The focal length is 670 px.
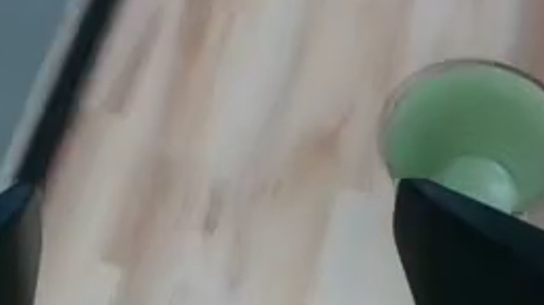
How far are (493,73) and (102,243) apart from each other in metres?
0.289

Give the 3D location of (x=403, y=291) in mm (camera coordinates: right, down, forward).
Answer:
(77, 84, 439)

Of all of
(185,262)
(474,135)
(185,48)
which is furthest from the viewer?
(185,48)

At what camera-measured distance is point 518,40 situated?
1.584 feet

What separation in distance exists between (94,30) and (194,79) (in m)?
0.110

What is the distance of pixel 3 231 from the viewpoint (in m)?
0.083

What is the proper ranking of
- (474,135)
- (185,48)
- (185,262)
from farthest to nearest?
(185,48) → (185,262) → (474,135)

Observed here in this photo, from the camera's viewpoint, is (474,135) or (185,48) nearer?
(474,135)

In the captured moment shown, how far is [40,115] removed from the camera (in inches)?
20.87

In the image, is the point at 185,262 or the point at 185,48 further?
the point at 185,48

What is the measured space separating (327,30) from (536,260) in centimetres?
44.8

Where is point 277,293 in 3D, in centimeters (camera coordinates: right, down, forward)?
(0.1, 9.1, 45.4)

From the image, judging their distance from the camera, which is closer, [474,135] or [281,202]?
[474,135]

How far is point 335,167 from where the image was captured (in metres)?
0.477

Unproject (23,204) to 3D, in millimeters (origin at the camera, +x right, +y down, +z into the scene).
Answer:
(-36, 8, 93)

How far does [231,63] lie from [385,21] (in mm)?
118

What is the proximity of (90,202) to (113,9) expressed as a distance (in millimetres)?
177

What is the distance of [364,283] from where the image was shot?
44.5 cm

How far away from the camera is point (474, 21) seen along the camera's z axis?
0.495 m

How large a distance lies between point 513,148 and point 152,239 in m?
0.249

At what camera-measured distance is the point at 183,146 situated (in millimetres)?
508

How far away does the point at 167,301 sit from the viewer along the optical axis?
466mm

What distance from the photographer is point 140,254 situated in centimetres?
48.3
